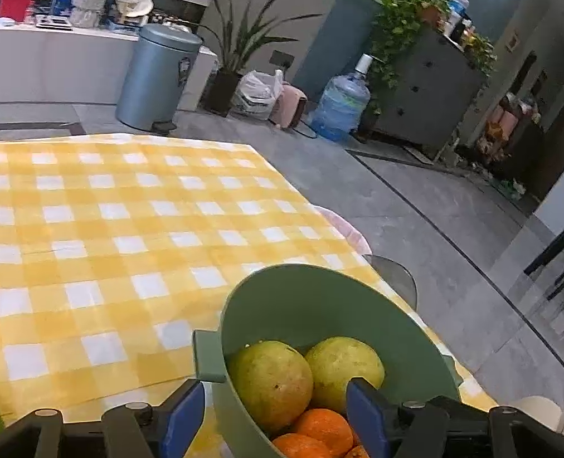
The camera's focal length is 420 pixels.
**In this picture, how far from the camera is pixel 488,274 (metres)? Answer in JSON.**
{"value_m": 2.02}

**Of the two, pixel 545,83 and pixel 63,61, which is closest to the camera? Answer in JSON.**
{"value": "pixel 63,61"}

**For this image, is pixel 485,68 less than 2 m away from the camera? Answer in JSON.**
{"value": false}

